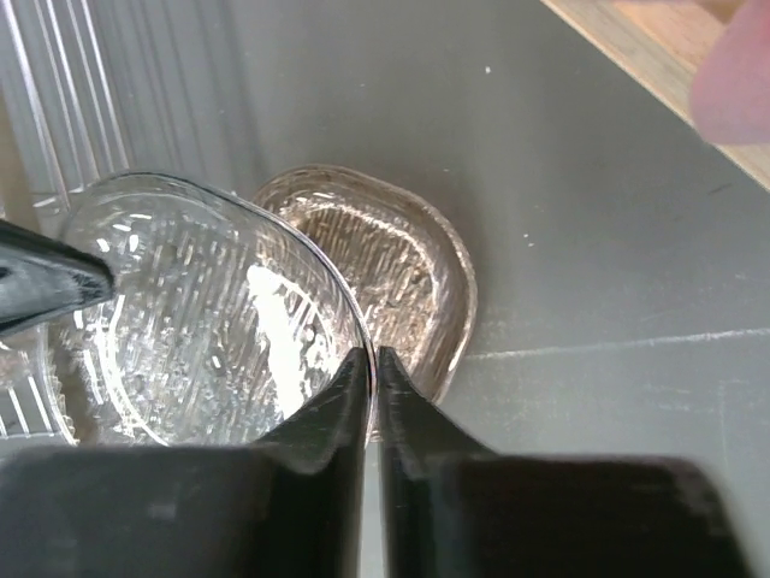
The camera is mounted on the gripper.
Looking down the gripper's axis, the fingertips are behind the dish rack near 116,84 by 23.3 cm.
For the fingers to line up with the brown-tinted squarish plate near 402,259, the hand should shift 1.3 cm right.
Ignoring sideways offset, the brown-tinted squarish plate near 402,259 is ahead of the fingertips along the gripper's axis by 9.4 cm.
With respect to the gripper tips, the lateral displacement of the dish rack near 116,84 is 17.9 cm left.
